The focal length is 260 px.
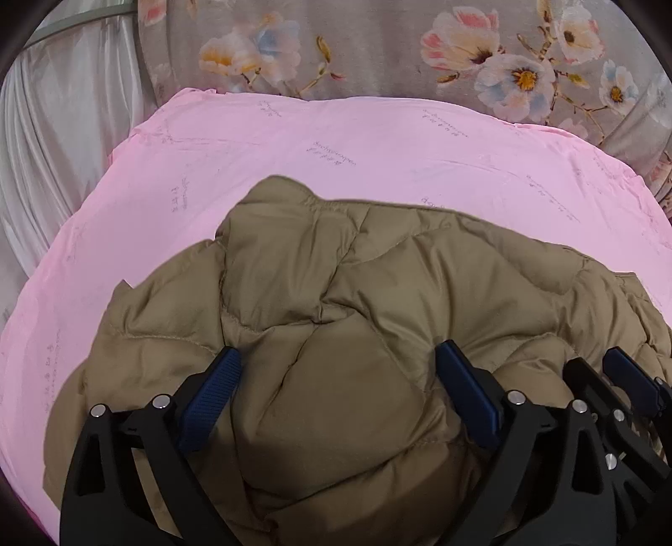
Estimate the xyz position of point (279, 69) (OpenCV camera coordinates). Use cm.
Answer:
(-13.2, -47.7, 46.0)

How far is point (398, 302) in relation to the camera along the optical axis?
10.8cm

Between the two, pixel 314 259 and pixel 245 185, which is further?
pixel 245 185

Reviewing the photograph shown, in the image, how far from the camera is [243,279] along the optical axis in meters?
0.120

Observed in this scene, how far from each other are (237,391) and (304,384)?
0.031m

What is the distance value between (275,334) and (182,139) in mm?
449

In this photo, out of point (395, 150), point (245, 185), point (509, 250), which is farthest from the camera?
point (395, 150)

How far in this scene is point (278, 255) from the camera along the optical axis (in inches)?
4.86

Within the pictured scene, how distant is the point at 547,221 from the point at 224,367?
36.1cm

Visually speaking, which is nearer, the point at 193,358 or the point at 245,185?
the point at 193,358

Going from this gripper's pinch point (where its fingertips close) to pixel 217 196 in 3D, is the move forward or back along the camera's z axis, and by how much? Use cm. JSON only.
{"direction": "forward", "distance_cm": 15.5}

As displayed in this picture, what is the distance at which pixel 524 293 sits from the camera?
101mm

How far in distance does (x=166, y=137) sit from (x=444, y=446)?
1.857ft

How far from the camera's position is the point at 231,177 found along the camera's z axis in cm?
31.3

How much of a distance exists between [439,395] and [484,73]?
25.06 inches

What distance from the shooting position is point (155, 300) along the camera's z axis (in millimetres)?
106

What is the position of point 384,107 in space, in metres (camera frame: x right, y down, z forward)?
(0.098, -0.331, 0.436)

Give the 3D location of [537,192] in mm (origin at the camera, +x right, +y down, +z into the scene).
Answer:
(295, -116, 278)

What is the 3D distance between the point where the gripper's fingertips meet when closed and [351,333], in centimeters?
2.9

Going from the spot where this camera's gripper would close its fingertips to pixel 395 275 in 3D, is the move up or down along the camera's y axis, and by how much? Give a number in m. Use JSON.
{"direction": "up", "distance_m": 0.033}

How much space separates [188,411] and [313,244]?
0.308 feet

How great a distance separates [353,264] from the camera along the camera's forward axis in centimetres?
12.4

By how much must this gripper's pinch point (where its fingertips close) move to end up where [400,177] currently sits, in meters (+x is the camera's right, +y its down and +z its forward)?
(0.080, -0.152, 0.169)

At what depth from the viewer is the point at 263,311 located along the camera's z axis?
0.116m

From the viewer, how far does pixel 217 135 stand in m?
0.370

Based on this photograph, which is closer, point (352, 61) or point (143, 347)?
point (143, 347)

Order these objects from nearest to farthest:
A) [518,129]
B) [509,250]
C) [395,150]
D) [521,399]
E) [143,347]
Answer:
[521,399], [143,347], [509,250], [395,150], [518,129]
